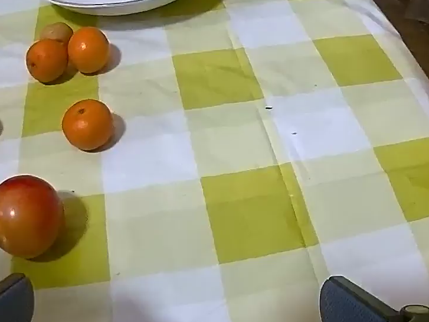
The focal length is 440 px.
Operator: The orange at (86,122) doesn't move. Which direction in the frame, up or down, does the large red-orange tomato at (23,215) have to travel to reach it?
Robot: up
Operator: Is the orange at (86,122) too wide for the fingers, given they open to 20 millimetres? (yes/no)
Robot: yes
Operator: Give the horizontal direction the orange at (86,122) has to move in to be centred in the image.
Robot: right
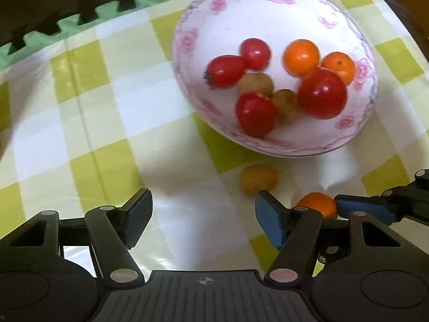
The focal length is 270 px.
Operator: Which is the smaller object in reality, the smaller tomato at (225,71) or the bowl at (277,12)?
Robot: the smaller tomato
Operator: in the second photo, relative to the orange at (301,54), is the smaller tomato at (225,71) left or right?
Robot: left
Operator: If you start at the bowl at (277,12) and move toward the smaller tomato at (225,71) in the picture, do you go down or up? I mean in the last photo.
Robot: down
